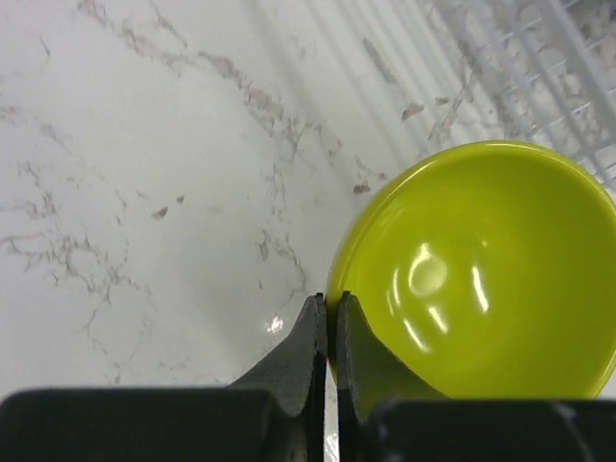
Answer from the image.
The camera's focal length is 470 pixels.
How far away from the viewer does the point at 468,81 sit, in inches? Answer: 12.0 inches
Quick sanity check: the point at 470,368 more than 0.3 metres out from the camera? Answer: No
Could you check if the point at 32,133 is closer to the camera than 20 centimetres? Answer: No
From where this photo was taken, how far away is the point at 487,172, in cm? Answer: 16.0 centimetres
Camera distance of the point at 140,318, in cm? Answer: 29.1 centimetres
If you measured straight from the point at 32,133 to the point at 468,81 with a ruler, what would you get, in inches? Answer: 11.1 inches
